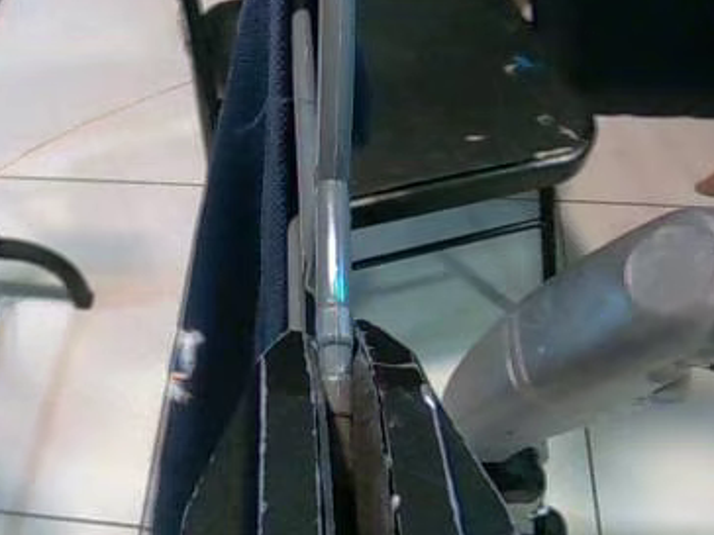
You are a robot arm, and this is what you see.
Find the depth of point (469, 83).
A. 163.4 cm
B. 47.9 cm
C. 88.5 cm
C
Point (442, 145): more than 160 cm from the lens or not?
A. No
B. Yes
A
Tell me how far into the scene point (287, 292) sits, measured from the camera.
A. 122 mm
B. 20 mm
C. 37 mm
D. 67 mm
A
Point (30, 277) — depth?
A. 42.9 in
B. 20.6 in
A
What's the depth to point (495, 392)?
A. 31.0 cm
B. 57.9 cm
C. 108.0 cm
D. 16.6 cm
B
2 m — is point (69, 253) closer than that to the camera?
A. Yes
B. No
A
